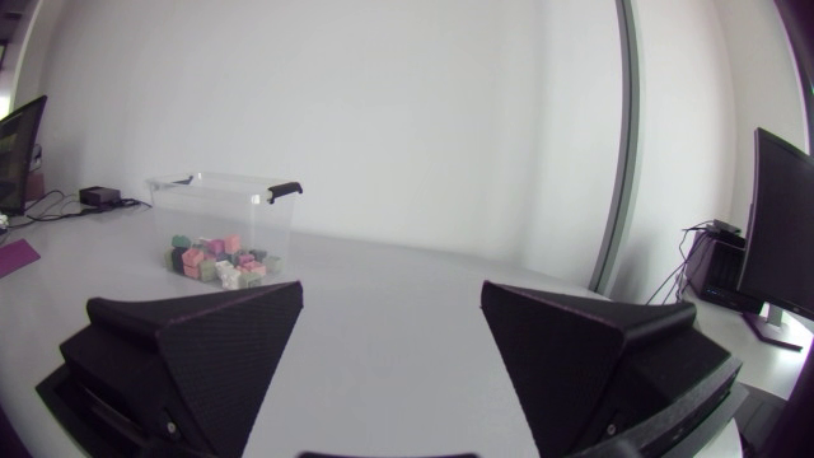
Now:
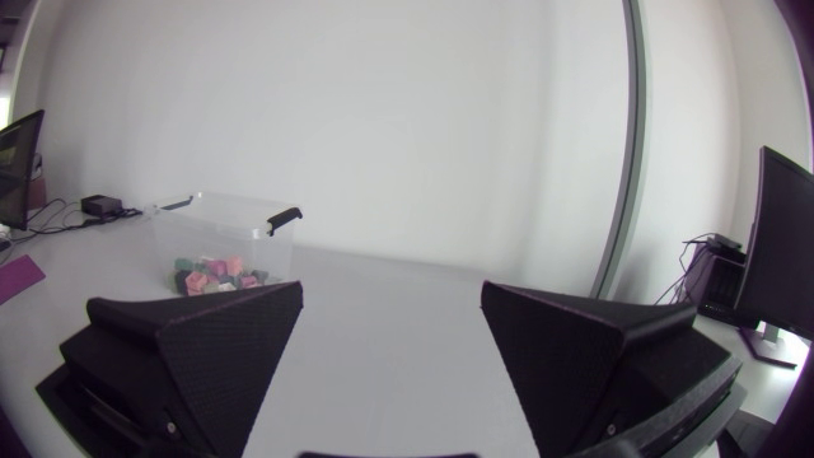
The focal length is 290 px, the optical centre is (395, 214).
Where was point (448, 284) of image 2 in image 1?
[447, 268]
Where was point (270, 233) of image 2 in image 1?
[270, 201]
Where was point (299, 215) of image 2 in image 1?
[299, 190]
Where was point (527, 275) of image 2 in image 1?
[526, 261]
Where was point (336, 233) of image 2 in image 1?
[334, 220]
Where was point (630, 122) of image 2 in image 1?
[624, 107]
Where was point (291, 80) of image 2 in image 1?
[292, 69]
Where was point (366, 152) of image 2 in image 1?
[366, 138]
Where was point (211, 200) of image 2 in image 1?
[211, 180]
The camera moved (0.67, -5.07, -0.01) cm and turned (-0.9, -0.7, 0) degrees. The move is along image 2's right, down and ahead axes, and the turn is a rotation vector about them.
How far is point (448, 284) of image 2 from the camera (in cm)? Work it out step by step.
Match in image 1: (447, 268)
Lens distortion: small
Corrected for the turn = (447, 268) rotated by (0.9, 0.7, 0) degrees = (451, 263)
Parallax in y = 263 − 284 = -21 px
Pixels from centre = 263 − 214 = 49 px
Depth = (focal length × move down − pixels from centre × move ahead) / parallax = (290 × (-5.07) − 49 × (-0.01)) / (-21) = (-1470.3 − (-0.49)) / (-21) = -1469.81 / (-21) = 70.0 cm
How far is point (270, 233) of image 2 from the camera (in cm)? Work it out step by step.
Match in image 1: (270, 201)
Lens distortion: too large to triangulate
Depth ≈ 39.7 cm
